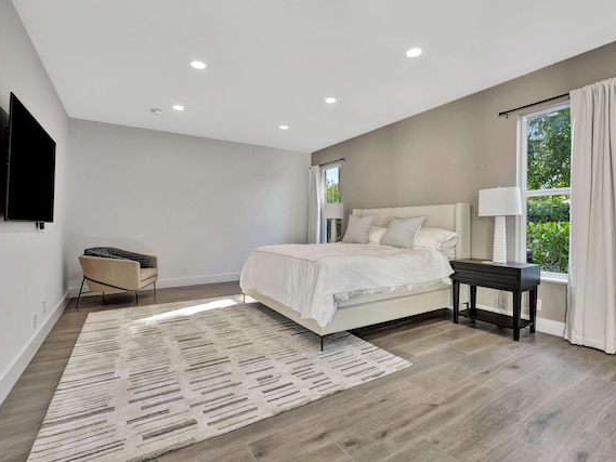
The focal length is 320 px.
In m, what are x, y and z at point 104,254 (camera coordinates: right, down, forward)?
(-2.75, 0.32, 4.36)

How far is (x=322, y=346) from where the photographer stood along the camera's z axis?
266cm

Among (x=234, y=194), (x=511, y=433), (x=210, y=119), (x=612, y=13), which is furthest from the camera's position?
(x=234, y=194)

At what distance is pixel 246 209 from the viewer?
6168mm

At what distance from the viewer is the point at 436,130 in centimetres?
418

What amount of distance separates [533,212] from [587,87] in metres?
1.23

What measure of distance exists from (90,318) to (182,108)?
9.32 ft

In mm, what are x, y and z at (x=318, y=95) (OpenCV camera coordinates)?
(137, -1649, 3839)

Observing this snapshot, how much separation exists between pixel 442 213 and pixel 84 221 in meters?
5.13

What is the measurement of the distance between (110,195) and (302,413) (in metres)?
4.68

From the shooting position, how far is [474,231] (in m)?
3.76

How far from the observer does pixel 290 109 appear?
170 inches

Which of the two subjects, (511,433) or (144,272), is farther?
(144,272)

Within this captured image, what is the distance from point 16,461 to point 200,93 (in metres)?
3.57

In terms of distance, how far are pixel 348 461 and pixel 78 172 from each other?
17.3ft

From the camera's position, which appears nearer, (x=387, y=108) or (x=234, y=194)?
(x=387, y=108)

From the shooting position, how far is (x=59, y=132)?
3948mm

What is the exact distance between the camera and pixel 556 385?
6.81 ft

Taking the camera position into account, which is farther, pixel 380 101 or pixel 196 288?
pixel 196 288

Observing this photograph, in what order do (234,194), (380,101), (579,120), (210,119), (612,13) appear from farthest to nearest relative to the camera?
(234,194) → (210,119) → (380,101) → (579,120) → (612,13)

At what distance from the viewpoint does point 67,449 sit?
1543mm

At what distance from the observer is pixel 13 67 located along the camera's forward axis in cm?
229

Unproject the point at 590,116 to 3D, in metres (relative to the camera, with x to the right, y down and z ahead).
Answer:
(2.51, -1.02, 2.72)
